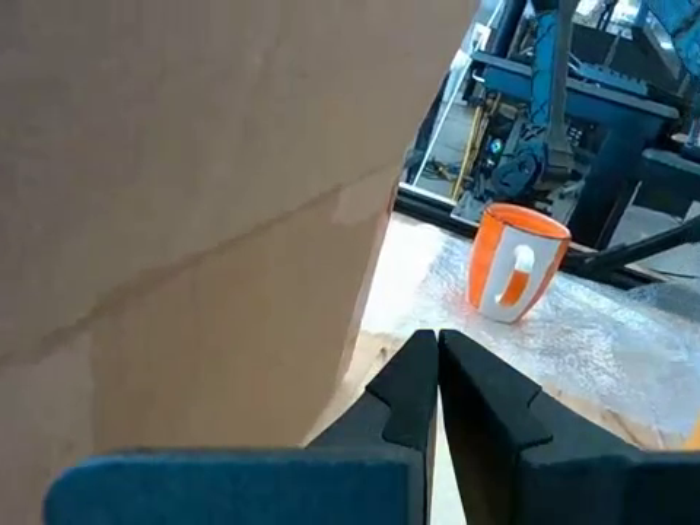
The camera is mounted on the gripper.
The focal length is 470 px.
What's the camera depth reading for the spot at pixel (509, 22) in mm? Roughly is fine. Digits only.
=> 1093
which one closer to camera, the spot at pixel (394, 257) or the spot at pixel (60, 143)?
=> spot at pixel (60, 143)
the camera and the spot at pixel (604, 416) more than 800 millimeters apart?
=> no
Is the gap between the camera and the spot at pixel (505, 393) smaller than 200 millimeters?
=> yes
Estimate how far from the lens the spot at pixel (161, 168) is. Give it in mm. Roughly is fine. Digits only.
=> 76
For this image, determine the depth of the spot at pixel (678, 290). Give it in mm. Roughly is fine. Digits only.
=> 653
